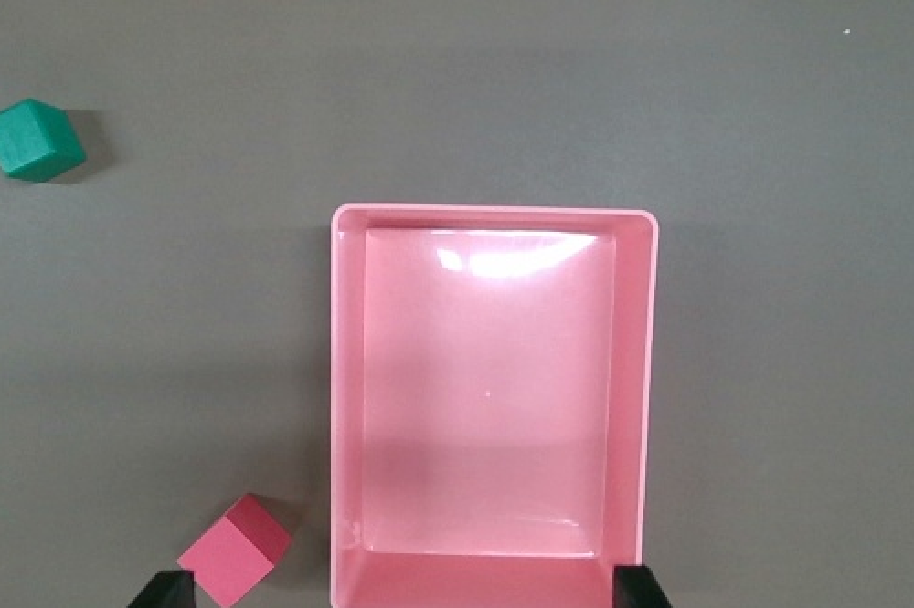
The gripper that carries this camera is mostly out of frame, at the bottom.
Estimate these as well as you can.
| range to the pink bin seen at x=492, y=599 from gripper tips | 0.445m |
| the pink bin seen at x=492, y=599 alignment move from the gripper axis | 0.048m right, 0.213m down |
